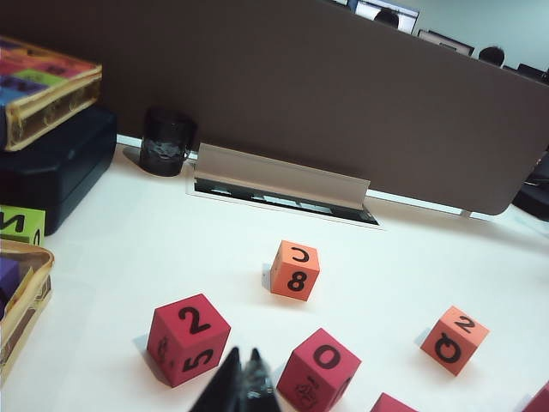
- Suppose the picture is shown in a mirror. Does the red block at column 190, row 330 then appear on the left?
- No.
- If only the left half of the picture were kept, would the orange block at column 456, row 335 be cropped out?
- Yes.
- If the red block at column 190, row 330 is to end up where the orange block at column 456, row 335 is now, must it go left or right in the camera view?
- Right.
